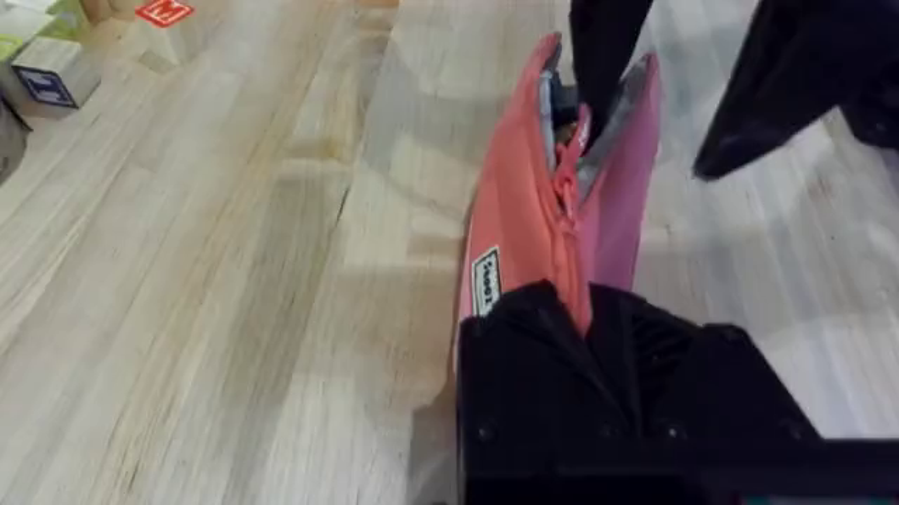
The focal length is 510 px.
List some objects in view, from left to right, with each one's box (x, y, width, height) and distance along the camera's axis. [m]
wooden letter block: [13, 36, 87, 72], 0.313 m
wooden letter block: [136, 0, 73, 65], 0.350 m

